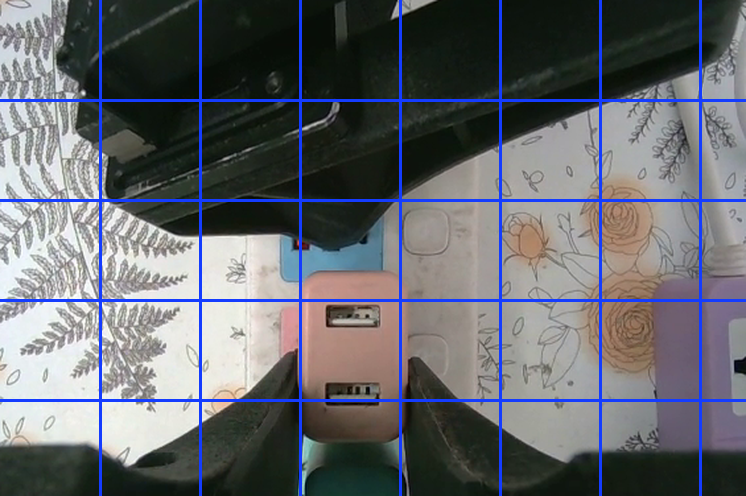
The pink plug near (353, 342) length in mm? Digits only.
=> 39
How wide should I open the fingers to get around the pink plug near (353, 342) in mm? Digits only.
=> 25
